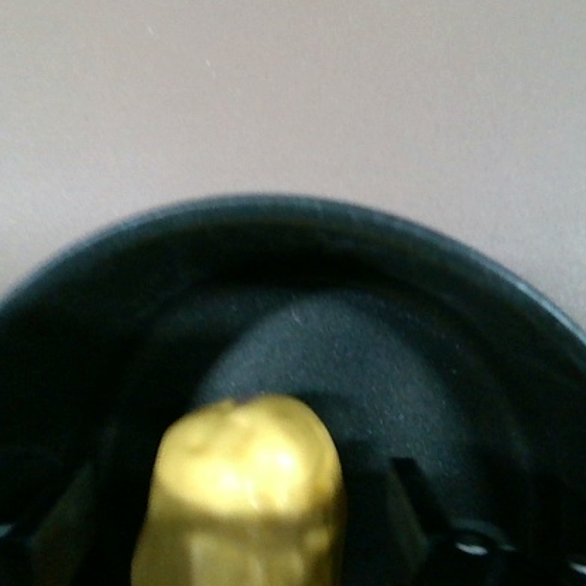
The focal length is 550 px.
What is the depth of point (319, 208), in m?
0.10
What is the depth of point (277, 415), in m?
0.15
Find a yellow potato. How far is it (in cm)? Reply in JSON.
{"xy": [240, 500], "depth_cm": 14.1}
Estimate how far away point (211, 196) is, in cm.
20.4
